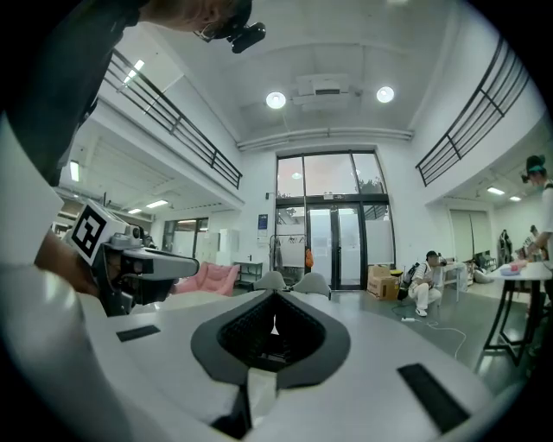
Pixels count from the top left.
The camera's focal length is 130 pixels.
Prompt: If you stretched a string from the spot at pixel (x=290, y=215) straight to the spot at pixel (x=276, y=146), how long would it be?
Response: approx. 2.6 m

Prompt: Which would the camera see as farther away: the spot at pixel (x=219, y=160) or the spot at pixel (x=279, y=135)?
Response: the spot at pixel (x=279, y=135)

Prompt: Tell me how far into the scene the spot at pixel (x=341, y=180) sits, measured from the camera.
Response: approx. 3.8 m

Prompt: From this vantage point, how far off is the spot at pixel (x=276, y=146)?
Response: approx. 4.2 m

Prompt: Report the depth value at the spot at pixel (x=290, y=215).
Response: approx. 3.9 m

